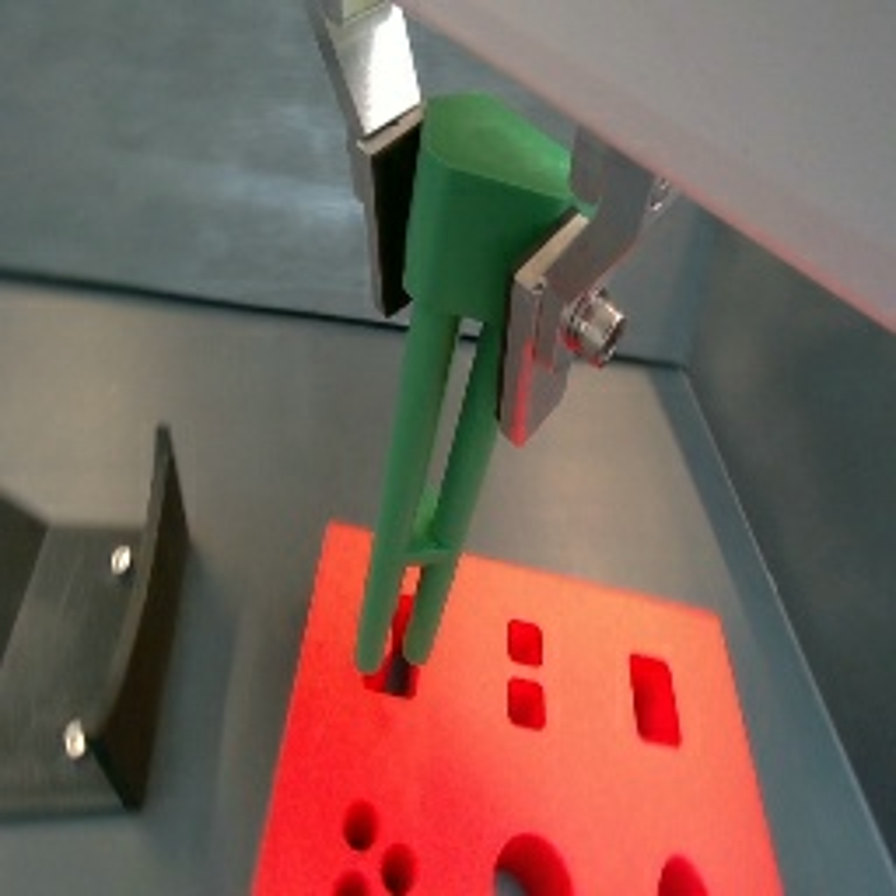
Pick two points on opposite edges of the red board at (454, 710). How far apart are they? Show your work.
Physical span ≈ 22.8 cm
Edges: (292, 710), (736, 710)
Span in pixels = 736 − 292 = 444 px
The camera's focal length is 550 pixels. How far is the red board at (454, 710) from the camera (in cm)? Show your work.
Depth = focal length × physical span / span in pixels = 550 × 22.8 / 444 = 28.2 cm
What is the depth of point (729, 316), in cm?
48.0
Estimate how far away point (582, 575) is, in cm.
37.5
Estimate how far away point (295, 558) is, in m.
0.341
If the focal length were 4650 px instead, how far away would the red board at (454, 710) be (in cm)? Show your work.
Depth = focal length × physical span / span in pixels = 4650 × 22.8 / 444 = 238.8 cm
